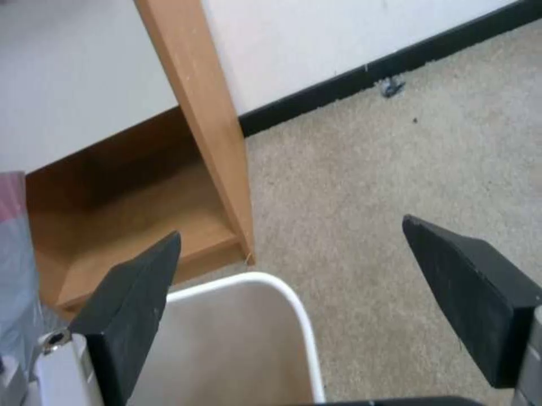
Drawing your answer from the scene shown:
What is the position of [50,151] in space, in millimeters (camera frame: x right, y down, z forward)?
(-308, -55, 373)

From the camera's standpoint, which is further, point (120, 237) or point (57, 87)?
point (120, 237)

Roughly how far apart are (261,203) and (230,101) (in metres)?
0.223

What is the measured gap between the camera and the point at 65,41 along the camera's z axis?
0.304m

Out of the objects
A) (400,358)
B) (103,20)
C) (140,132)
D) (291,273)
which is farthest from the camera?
(140,132)

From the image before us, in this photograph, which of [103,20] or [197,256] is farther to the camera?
[197,256]

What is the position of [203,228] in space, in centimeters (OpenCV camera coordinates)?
(-13.8, 3.5, 54.4)

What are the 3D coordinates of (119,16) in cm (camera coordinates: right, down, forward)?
(-17.1, -15.7, 30.1)

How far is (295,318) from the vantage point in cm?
17.4

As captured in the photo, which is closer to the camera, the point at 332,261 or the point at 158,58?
the point at 158,58

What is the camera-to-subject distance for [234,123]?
68.8 cm

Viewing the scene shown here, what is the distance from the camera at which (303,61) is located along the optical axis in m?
0.718

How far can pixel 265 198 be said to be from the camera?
0.631 meters

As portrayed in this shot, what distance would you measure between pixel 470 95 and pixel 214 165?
610 mm

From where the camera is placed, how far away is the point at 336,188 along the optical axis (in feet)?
1.947

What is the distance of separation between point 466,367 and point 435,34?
0.655 metres

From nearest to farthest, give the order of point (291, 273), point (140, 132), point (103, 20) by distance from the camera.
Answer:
point (103, 20) → point (291, 273) → point (140, 132)

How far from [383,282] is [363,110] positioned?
0.376 m

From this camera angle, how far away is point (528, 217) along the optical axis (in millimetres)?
461

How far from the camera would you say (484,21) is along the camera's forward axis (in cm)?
72.0

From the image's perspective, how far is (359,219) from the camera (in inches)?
21.15

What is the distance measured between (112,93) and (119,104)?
0.042 feet

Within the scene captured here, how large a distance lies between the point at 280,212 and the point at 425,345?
321 millimetres
